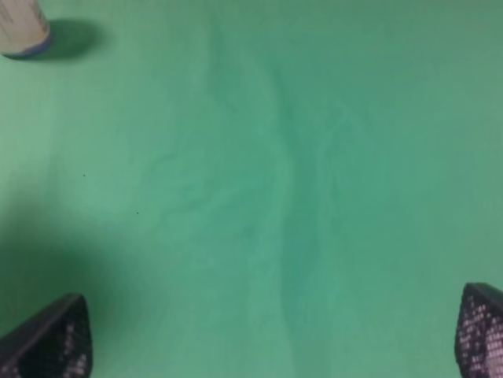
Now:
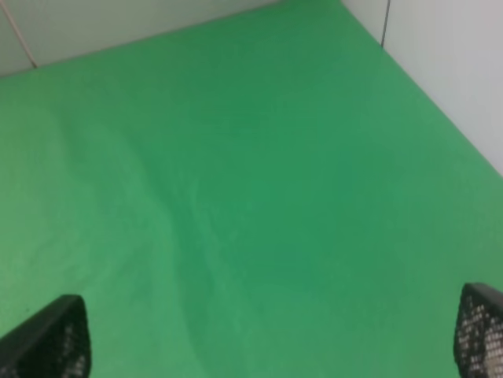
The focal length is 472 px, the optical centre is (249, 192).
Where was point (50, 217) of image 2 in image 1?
[181, 127]
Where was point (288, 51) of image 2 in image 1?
[475, 13]
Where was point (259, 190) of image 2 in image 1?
[397, 163]
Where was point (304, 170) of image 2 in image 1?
[455, 155]
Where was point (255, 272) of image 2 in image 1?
[369, 249]
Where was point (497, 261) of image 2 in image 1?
out of view
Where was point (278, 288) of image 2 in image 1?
[389, 274]
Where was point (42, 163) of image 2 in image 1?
[185, 69]
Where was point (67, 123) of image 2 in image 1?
[218, 34]
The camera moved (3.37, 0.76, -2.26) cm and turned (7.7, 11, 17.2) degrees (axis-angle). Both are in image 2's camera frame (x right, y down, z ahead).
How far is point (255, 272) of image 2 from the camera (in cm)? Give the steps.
Same point in image 1: (369, 249)
Lens distortion: small
With the camera's turn undone = (369, 249) rotated by (-7.7, -11, -17.2) degrees = (299, 286)
Disparity in x = 299 - 255 = 44 px
Pixels from centre = 299 - 249 = 50 px
Depth = (focal length * move right - pixels from centre * move ahead) / disparity = (472 * 3.37 - 50 * (-2.26)) / 44 = (1590.64 - (-113)) / 44 = 1703.64 / 44 = 38.7 cm
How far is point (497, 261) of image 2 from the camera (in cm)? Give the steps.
Same point in image 1: out of view, so can't triangulate
Depth by eye: about 37.7 cm
